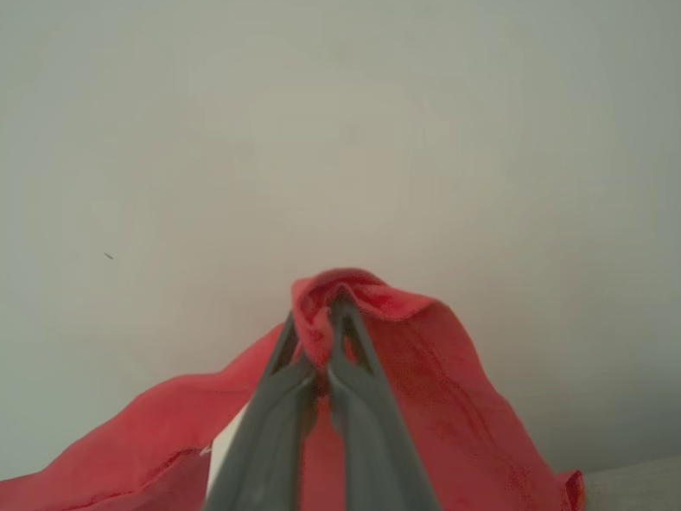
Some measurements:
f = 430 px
**Question:** How far back from the lens is the surface at (257, 133)?
[A] 10 in
[B] 19 in
**Answer:** [A]

**Question:** Between the surface at (116, 320) and the surface at (44, 403), how far is it?
[A] 10 in
[B] 3 in
[C] 17 in
[D] 6 in
**Answer:** [D]

**Question:** How much distance separates the camera from the surface at (466, 294)?
[A] 11 in
[B] 16 in
**Answer:** [A]

